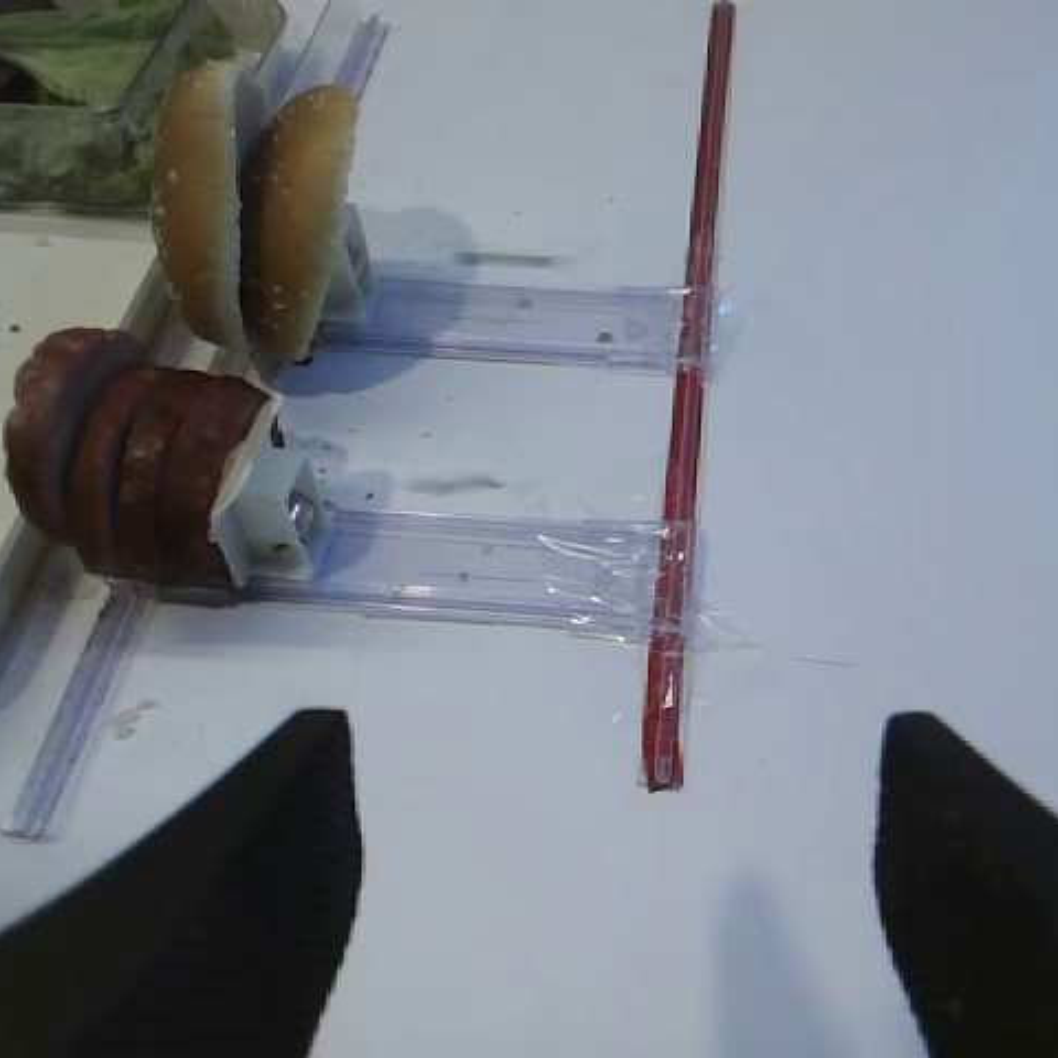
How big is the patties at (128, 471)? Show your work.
Actual size ≈ 6.1 cm
Opposite edges: (105, 575), (152, 365)
Size in the image = √((152 − 105)² + (575 − 365)²) = 215 px
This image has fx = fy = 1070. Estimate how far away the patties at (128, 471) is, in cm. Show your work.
Depth = focal length × actual size / size in the image = 1070 × 6.1 / 215 = 30.4 cm
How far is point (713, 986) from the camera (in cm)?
26.6
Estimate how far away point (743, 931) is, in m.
0.274
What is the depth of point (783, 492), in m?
0.355
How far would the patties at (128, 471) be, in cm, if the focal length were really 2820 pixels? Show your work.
Depth = focal length × actual size / size in the image = 2820 × 6.1 / 215 = 80.0 cm
